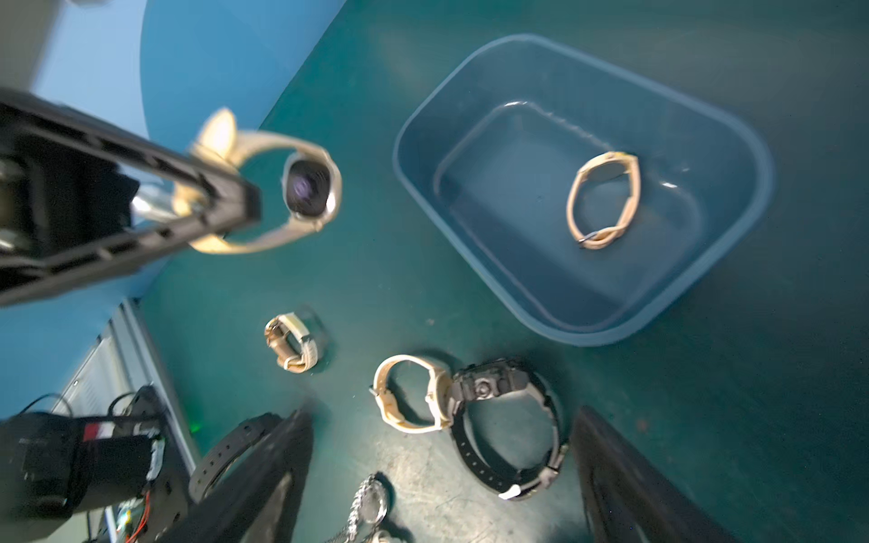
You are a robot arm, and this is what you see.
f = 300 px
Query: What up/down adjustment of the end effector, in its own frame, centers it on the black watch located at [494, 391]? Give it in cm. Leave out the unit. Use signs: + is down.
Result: 6.9
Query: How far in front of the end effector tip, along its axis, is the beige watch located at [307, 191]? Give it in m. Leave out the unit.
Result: 0.074
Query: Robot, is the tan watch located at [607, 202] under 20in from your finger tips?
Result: yes
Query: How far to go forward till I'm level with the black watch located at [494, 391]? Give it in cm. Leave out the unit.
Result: 7.9
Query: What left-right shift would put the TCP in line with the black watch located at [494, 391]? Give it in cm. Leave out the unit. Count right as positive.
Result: 3.4
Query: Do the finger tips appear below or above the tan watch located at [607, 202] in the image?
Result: below
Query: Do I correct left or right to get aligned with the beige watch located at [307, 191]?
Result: left
